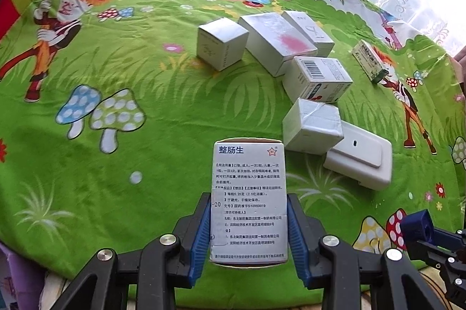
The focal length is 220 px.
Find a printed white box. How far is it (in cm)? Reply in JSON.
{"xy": [311, 125], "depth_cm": 17.7}
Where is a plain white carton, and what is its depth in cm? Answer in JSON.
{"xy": [274, 40], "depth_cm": 23.3}
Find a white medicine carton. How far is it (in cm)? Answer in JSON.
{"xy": [315, 79], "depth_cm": 20.8}
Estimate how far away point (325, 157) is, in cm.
20.5
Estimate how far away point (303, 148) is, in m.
0.203
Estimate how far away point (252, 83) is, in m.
0.239
